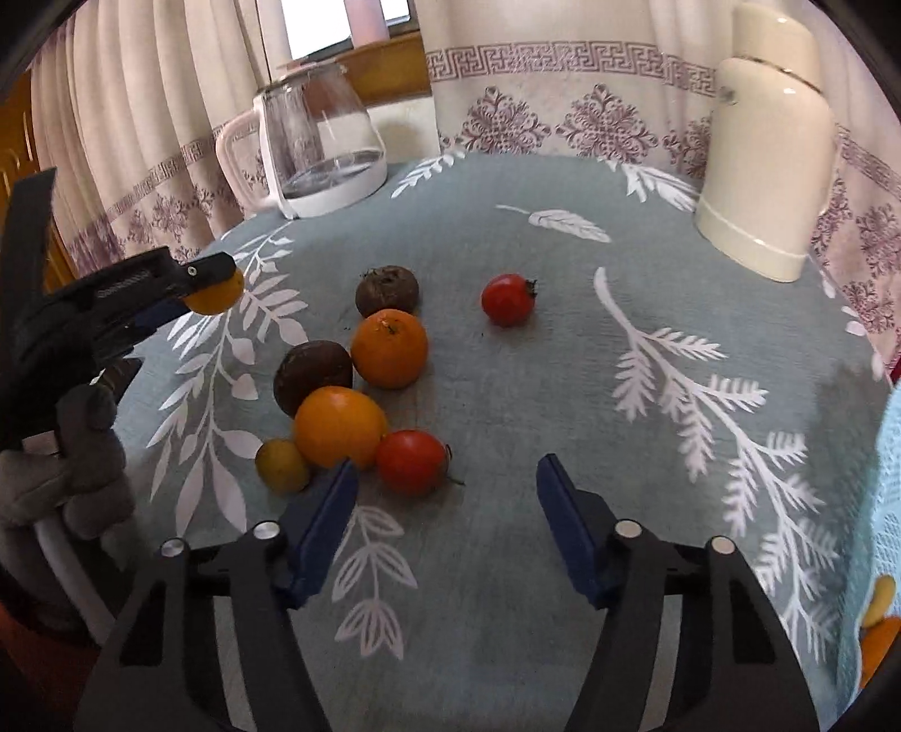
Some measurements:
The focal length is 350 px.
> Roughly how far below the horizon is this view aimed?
49 deg
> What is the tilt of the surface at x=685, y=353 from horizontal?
0 deg
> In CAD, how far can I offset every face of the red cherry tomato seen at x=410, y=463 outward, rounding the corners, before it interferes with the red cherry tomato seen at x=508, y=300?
0.082 m
